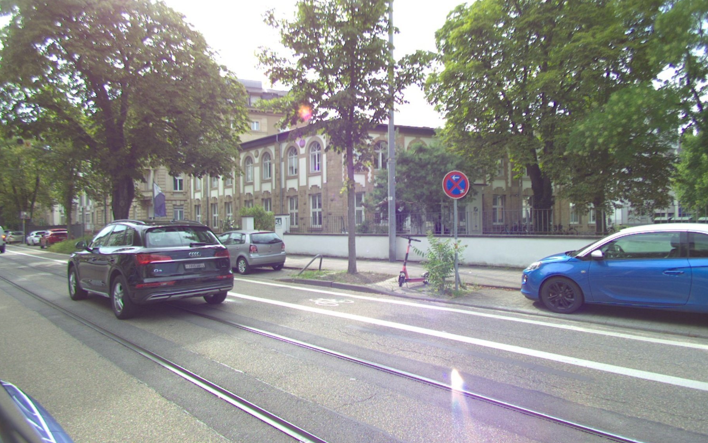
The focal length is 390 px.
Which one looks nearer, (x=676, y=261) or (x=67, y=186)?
(x=676, y=261)

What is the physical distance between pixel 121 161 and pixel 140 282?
18845mm

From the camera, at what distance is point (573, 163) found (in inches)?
699

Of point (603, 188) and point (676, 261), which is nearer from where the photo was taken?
point (676, 261)

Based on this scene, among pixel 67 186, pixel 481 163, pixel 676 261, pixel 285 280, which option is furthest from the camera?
pixel 67 186

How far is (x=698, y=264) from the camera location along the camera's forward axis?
18.5 ft

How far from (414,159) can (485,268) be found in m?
9.74

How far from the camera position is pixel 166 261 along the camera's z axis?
537 cm

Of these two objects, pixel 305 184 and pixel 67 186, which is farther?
pixel 67 186

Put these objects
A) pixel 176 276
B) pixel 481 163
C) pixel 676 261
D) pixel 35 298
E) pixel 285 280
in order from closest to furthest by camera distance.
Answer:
1. pixel 176 276
2. pixel 676 261
3. pixel 35 298
4. pixel 285 280
5. pixel 481 163

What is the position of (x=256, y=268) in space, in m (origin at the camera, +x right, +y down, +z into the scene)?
(-1.55, 0.73, 6.19)

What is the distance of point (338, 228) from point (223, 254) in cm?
1952

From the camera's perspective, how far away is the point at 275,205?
29.4 m

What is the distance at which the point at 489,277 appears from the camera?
10489mm

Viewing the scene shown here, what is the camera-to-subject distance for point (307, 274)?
11.8m

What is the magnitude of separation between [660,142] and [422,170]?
9752 mm

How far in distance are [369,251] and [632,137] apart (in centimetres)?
1051

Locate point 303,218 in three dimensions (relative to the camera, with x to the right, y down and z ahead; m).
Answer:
(-3.56, -0.22, 27.32)

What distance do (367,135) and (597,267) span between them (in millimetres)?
6339

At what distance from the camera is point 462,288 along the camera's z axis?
8.97 metres

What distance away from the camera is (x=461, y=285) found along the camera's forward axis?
875cm

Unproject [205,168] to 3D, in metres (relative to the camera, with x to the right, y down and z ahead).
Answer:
(-7.42, -2.56, 19.40)

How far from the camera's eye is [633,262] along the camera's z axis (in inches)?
241
